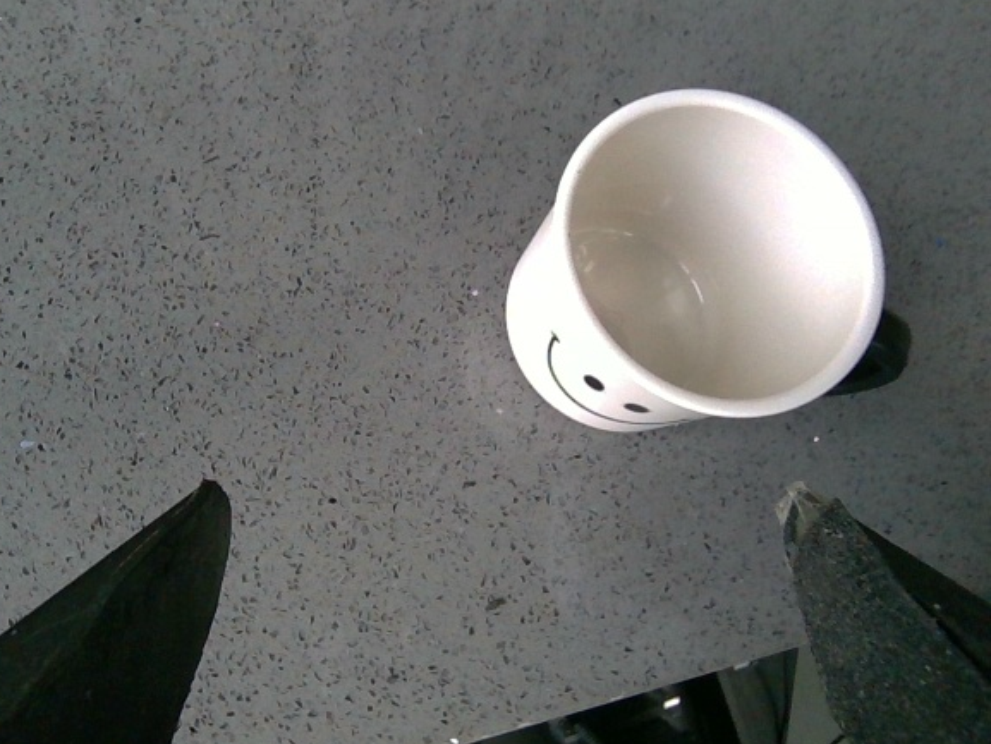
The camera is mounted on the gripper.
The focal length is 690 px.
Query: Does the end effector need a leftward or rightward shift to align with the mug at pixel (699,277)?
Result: right
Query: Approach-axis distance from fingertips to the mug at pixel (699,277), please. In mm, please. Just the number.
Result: 171
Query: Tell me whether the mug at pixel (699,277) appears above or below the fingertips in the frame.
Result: above
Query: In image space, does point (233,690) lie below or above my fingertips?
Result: below
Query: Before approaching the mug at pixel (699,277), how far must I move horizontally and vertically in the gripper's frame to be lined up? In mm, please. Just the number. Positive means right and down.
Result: 93, 35
